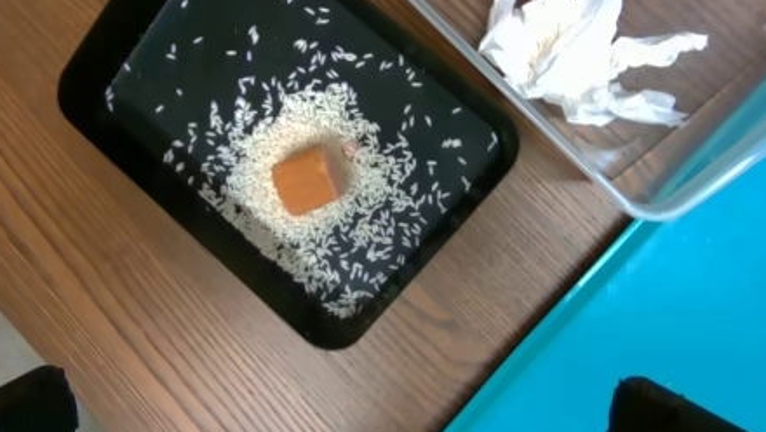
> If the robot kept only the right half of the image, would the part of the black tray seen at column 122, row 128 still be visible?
no
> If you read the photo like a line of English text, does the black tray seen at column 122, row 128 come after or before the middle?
before
